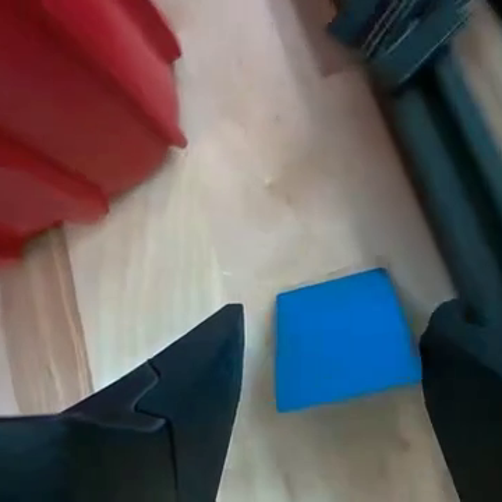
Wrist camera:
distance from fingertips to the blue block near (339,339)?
The fingertips are 3 millimeters from the blue block near (339,339).
